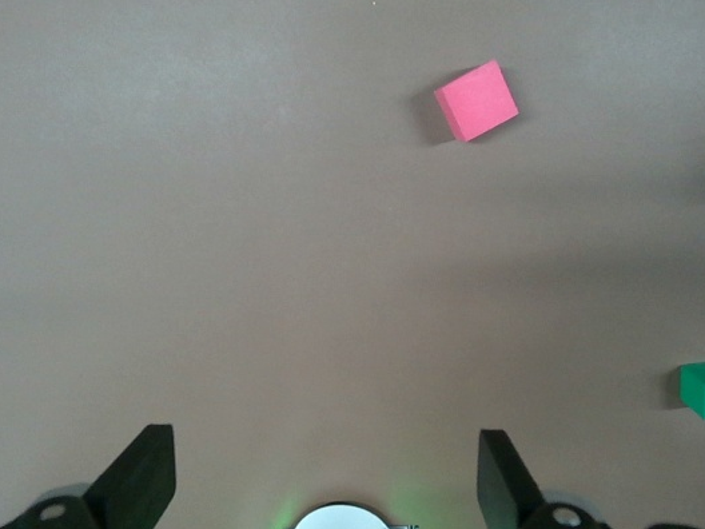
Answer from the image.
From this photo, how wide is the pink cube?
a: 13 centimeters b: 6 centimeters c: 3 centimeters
b: 6 centimeters
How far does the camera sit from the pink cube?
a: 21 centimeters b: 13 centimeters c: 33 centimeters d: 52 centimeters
d: 52 centimeters
